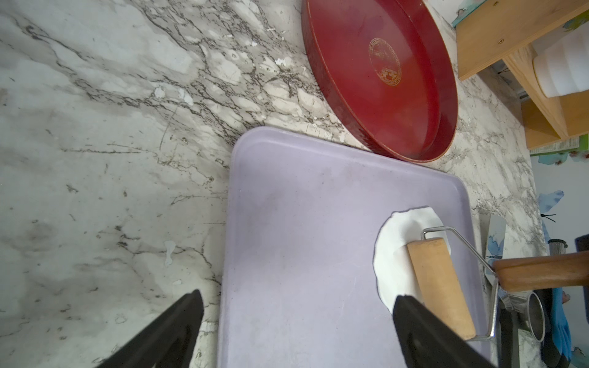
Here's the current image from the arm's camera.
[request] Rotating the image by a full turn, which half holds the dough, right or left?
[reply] right
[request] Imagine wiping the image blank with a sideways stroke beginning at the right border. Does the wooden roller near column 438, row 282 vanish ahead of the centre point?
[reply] yes
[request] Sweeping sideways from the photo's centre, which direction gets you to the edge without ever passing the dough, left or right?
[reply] left
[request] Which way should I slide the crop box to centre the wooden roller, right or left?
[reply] right
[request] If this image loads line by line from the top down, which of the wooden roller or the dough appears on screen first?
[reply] the dough
